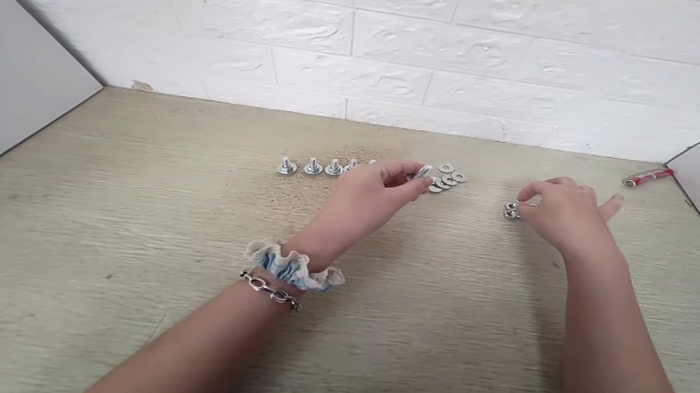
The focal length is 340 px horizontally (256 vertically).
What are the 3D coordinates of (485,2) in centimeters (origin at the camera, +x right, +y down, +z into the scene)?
(13.1, -25.1, 27.8)

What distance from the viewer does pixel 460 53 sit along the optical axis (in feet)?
1.119

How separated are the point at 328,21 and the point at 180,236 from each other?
32.8cm

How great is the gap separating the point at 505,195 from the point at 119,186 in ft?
1.451

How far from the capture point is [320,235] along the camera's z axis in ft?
0.851

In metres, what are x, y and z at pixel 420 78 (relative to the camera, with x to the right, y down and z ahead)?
(0.087, -0.195, 0.391)

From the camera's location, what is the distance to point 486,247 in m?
0.369

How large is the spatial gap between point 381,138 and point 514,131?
7.88 inches

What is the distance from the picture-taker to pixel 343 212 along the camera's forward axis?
0.865 ft

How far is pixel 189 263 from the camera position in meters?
0.354

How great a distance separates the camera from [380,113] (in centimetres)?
47.1

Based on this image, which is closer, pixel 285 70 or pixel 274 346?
pixel 274 346

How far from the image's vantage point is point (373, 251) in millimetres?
357

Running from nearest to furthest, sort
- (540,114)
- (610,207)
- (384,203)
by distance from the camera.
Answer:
(384,203) → (610,207) → (540,114)

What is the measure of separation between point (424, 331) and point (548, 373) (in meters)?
0.108

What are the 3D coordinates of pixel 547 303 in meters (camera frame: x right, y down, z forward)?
(0.191, 0.135, 0.333)

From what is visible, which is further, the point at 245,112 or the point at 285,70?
the point at 245,112

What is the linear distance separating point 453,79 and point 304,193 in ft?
0.845

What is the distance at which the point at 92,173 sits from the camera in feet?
1.386

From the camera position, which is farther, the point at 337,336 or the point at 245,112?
the point at 245,112

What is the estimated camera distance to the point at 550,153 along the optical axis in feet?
1.571

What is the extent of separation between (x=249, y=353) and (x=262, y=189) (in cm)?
20.6

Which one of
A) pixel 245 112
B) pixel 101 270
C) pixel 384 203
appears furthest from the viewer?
pixel 245 112
